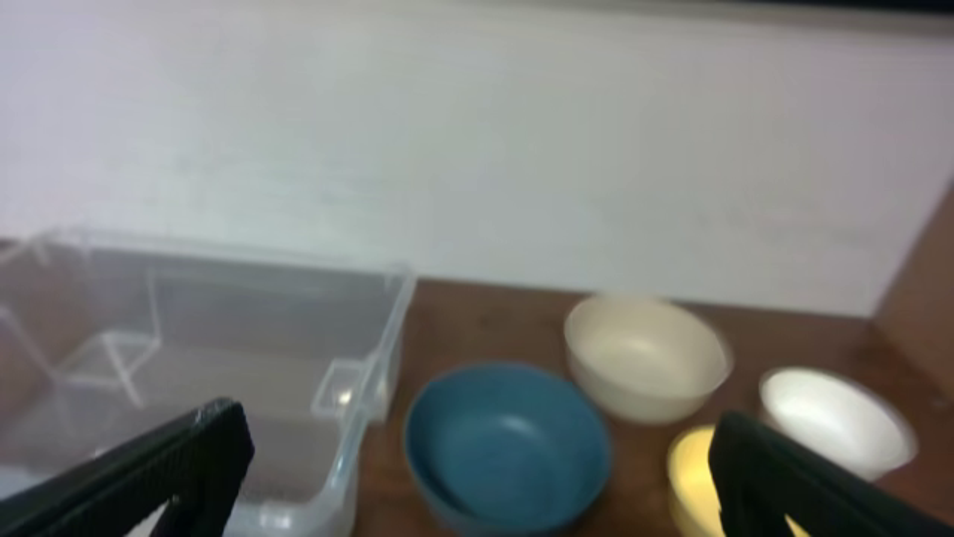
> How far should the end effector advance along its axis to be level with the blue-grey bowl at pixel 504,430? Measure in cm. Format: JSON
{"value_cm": 29.0}
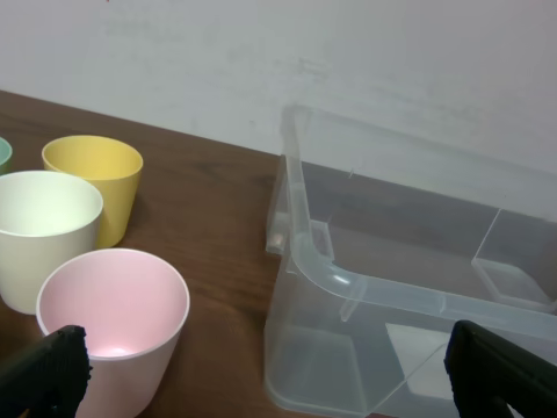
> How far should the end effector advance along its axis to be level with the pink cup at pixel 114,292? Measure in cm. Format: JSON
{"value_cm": 12.0}
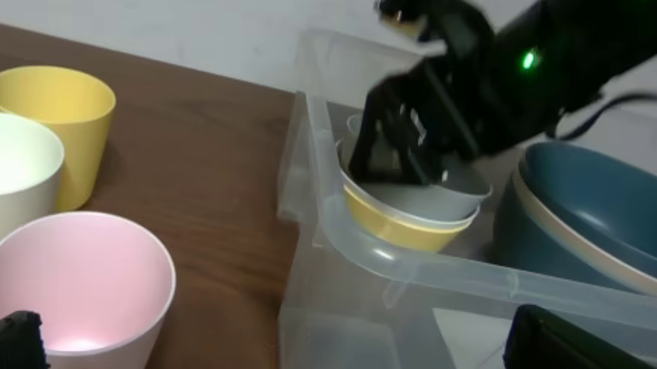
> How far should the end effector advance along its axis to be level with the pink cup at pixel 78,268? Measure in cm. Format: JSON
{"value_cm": 11.9}
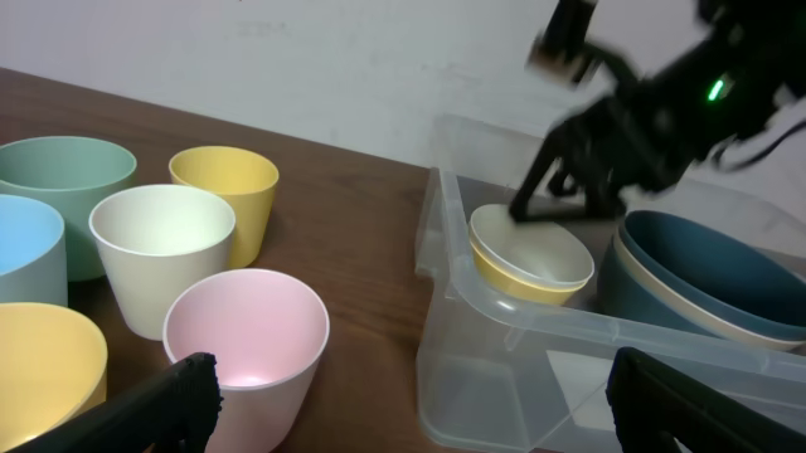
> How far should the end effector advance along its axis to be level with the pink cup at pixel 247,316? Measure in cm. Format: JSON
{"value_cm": 11.9}
